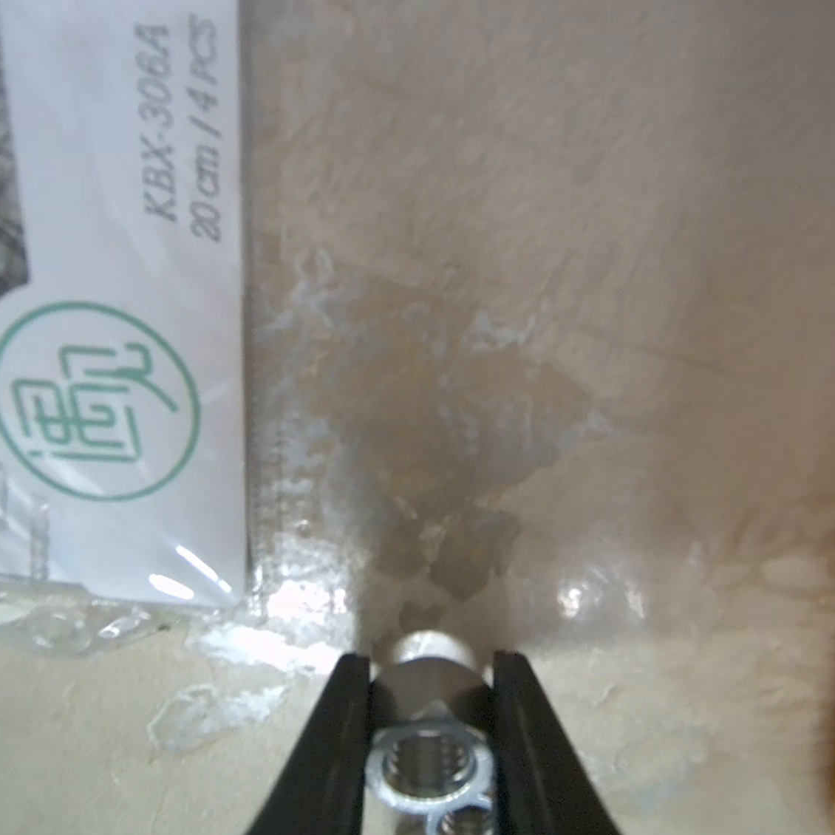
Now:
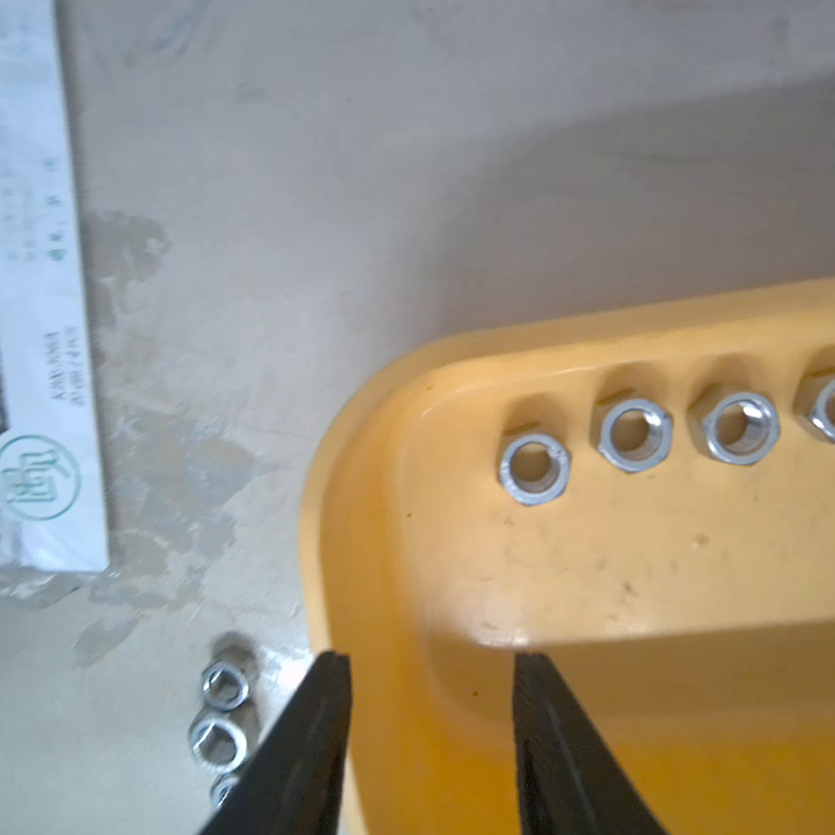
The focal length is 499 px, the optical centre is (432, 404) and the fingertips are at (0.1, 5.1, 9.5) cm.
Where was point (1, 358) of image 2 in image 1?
[5, 86]
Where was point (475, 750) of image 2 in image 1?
out of view
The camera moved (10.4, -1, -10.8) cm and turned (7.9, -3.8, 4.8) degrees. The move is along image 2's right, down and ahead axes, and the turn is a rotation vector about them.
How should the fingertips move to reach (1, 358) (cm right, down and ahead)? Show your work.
In image 1: (5, 86)
Lens distortion: small
Without the rotation = (5, 86) rotated by (-7.9, 3.8, -4.8) degrees = (65, 219)
Disparity in y = 219 − 358 = -139 px
Pixels from centre = 219 − 404 = -185 px
Depth = (focal length × move down − pixels from centre × move ahead) / disparity = (499 × (-1) − (-185) × (-10.8)) / (-139) = (-499 − 1998) / (-139) = -2497 / (-139) = 18.0 cm
Right of the camera ≈ -15.6 cm
Down from the camera ≈ -1.5 cm
From the fingertips = (right, down, depth) − fingertips = (-15.6, -1.5, 18.0) − (0.1, 5.1, 9.5) = (-15.7, -6.6, 8.5) cm
Between the fingers? no
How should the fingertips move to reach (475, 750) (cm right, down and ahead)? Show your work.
In image 1: out of view, so can't triangulate
Estimated depth ≈ 19.2 cm
Right of the camera ≈ 1.7 cm
Down from the camera ≈ 12.4 cm
From the fingertips = (right, down, depth) − fingertips = (1.7, 12.4, 19.2) − (0.1, 5.1, 9.5) = (1.6, 7.3, 9.7) cm
Between the fingers? no
